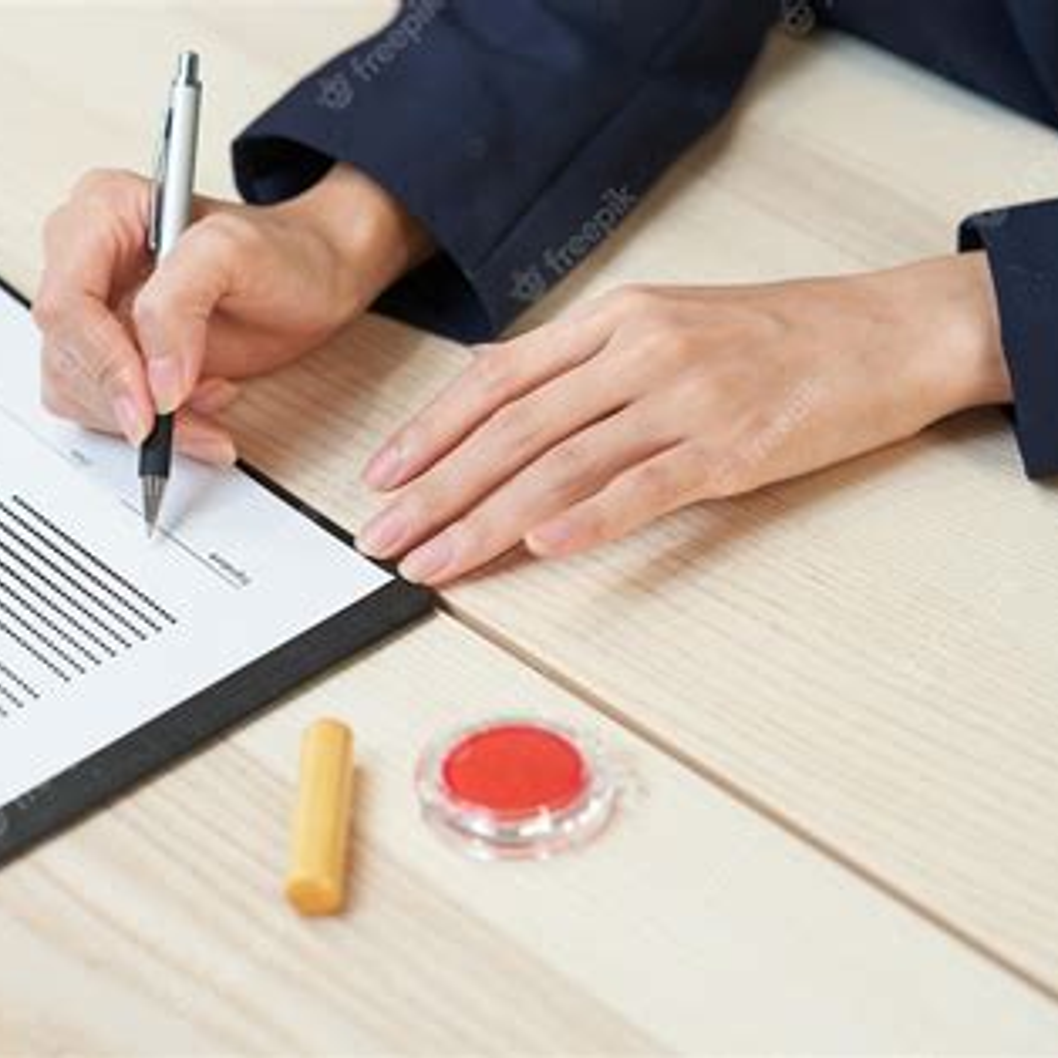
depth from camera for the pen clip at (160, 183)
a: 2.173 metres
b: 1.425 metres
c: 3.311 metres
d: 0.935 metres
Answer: d: 0.935 metres
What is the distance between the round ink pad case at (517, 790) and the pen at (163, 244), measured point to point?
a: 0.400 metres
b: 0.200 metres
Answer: b: 0.200 metres
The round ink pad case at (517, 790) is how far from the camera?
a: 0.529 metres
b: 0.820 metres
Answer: b: 0.820 metres
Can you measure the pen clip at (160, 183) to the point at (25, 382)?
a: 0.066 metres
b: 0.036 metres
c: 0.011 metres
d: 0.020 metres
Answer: a: 0.066 metres
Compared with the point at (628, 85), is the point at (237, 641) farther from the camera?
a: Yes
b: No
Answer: b: No
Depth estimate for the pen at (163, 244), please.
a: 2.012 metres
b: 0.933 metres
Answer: b: 0.933 metres
